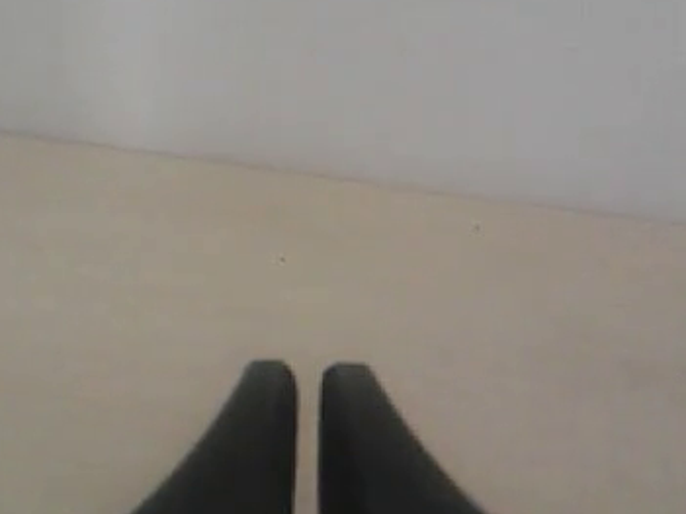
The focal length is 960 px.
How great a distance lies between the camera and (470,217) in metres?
0.682

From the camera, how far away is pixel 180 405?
0.464 meters

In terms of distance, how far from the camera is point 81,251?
1.911 ft

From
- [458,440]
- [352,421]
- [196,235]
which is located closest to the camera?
[352,421]

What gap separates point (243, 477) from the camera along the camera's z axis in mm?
86

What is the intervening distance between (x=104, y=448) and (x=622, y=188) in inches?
16.74

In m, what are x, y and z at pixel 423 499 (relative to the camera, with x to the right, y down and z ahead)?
(0.007, 0.021, 0.084)

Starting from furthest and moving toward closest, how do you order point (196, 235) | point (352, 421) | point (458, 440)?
point (196, 235), point (458, 440), point (352, 421)

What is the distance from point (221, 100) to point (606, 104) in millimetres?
271

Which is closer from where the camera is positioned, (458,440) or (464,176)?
(458,440)

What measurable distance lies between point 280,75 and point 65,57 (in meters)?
0.157

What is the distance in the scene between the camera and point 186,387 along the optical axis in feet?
1.562

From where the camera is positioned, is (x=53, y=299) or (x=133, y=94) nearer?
(x=53, y=299)

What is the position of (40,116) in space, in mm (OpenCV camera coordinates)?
(-226, -105, 710)

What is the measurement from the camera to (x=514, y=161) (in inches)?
27.22

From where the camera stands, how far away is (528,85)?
0.661m

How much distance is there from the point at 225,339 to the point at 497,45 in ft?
0.930

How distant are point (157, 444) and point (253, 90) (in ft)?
1.048

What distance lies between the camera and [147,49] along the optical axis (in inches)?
26.55

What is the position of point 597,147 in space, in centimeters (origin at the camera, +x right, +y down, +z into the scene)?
(17.9, -7.7, 68.0)

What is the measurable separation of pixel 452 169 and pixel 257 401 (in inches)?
23.94

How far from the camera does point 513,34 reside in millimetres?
643

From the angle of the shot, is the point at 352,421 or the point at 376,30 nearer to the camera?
the point at 352,421
